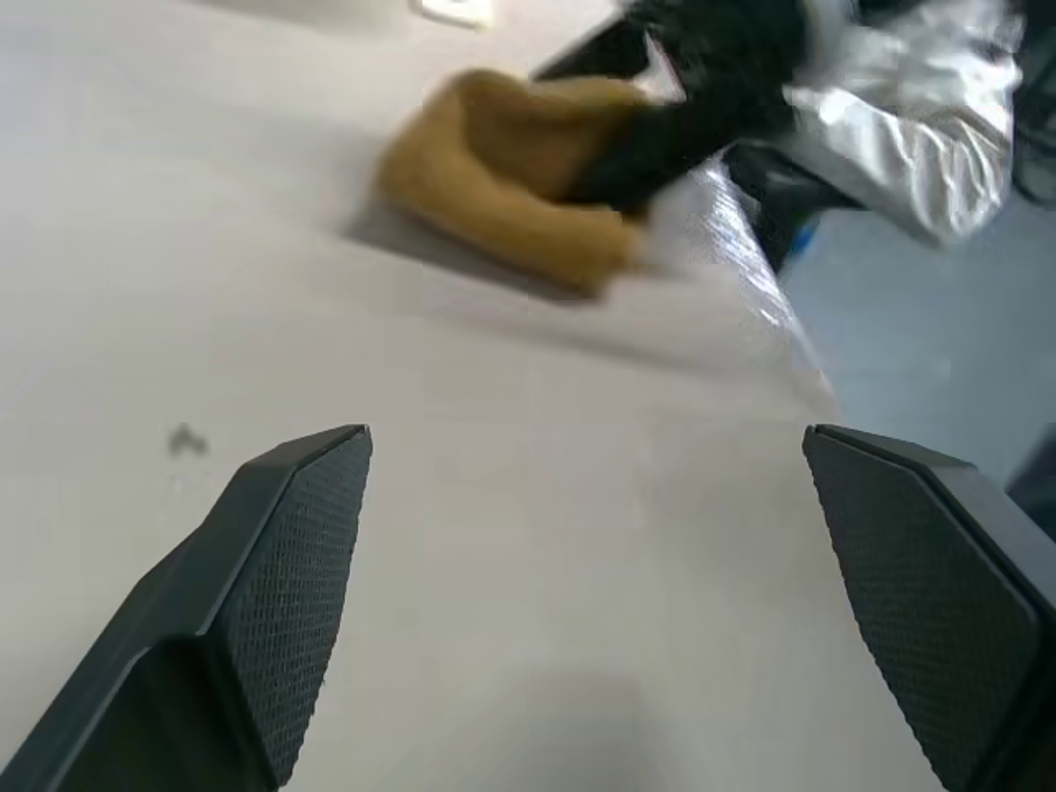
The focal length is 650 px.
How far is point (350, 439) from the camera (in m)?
0.097
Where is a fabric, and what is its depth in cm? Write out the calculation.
Position in the image: (497, 147)
Endpoints: (491, 253), (557, 82)
Span in the image = √((557 − 491)² + (253 − 82)²) = 183 px
Real span ≈ 5.7 cm
Distance from the camera = focal length × real span / span in the image = 650 × 5.7 / 183 = 20.2 cm
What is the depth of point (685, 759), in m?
0.113
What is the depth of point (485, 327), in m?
0.184
